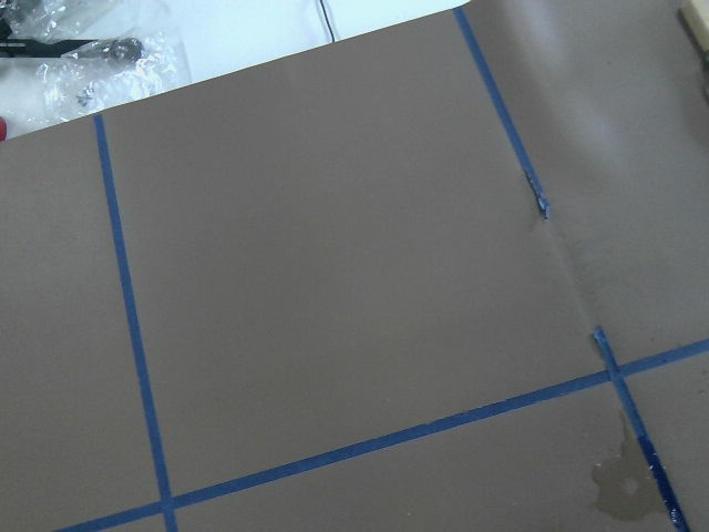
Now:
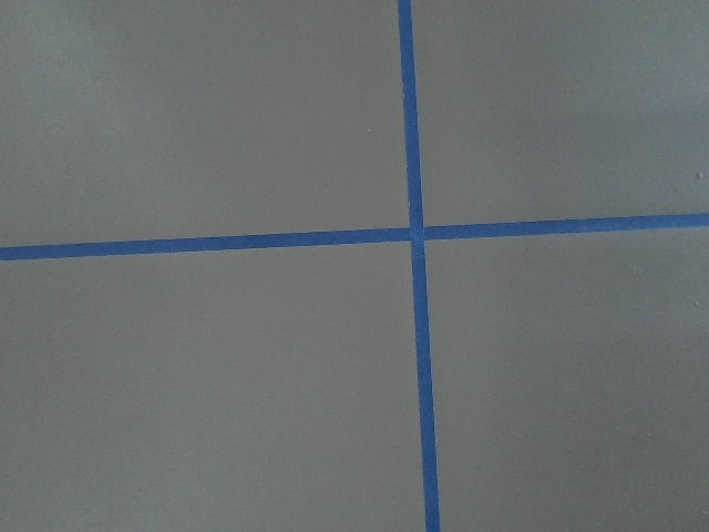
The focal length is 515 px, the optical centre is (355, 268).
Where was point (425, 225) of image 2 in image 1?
[173, 495]
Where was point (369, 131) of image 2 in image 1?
[119, 422]
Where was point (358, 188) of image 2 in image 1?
[116, 474]
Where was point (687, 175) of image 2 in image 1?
[378, 401]
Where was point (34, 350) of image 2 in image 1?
out of view
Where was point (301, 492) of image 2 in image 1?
out of view
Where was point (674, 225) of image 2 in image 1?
[375, 447]
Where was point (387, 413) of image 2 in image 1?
out of view
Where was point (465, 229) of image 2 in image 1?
[207, 491]
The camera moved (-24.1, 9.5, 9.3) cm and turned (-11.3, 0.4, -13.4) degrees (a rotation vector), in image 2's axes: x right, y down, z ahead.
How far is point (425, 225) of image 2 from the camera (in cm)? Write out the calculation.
In image 1: (173, 495)
Lens distortion: small
With the camera's turn undone = (173, 495) rotated by (11.3, -0.4, 13.4) degrees = (145, 338)
Shift in x = 145 - 425 = -280 px
Pixels from centre = 145 - 355 = -210 px
Depth = (focal length × move right - pixels from centre × move ahead) / shift = (515 × (-24.1) - (-210) × 9.3) / (-280) = (-12411.5 - (-1953)) / (-280) = -10458.5 / (-280) = 37.4 cm
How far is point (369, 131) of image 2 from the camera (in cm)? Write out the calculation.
In image 1: (119, 422)
Lens distortion: small
With the camera's turn undone = (119, 422) rotated by (11.3, -0.4, 13.4) degrees = (104, 260)
Shift in x = 104 - 369 = -265 px
Pixels from centre = 104 - 355 = -251 px
Depth = (focal length × move right - pixels from centre × move ahead) / shift = (515 × (-24.1) - (-251) × 9.3) / (-265) = (-12411.5 - (-2334.3)) / (-265) = -10077.2 / (-265) = 38.0 cm
